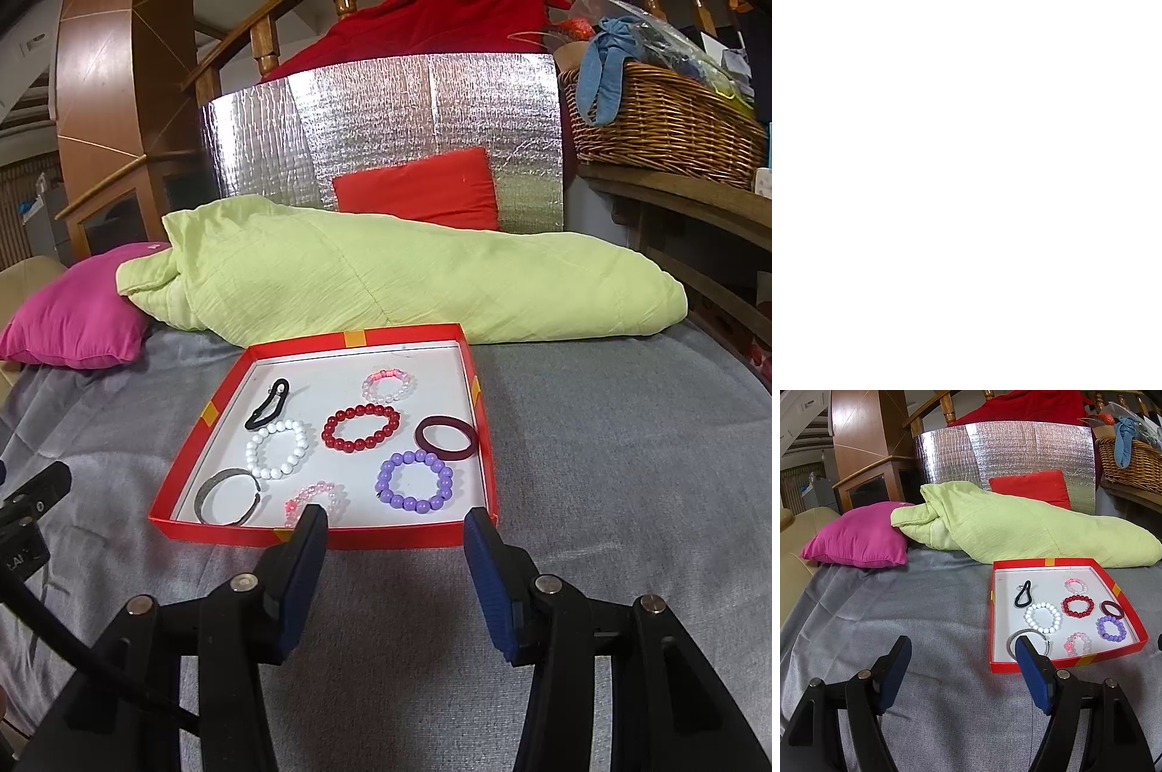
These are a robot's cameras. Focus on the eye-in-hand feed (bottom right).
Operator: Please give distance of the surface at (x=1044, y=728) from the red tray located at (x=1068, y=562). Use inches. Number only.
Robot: 14.3
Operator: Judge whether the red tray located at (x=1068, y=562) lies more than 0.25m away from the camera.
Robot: yes
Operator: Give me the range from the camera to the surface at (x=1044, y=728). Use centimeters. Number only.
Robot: 14.4
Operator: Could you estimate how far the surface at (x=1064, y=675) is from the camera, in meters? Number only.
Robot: 0.067
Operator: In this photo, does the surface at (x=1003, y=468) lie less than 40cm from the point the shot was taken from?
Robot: no
